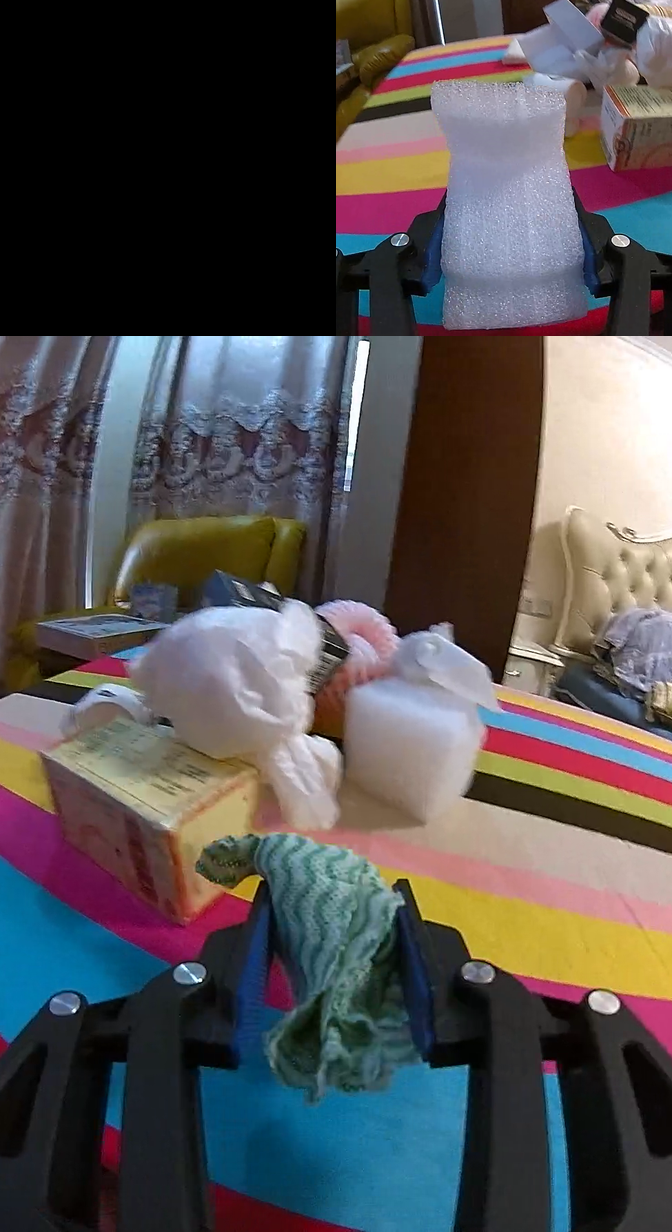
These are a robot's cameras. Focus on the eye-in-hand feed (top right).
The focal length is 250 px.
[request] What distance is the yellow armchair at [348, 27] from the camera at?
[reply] Approximately 1165 mm.
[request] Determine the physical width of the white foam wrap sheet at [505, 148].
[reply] Approximately 46 mm.
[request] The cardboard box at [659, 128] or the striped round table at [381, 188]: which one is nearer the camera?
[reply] The cardboard box.
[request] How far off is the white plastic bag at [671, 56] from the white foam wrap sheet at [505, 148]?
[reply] Approximately 162 mm.
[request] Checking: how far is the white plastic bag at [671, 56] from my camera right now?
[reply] Approximately 162 mm.
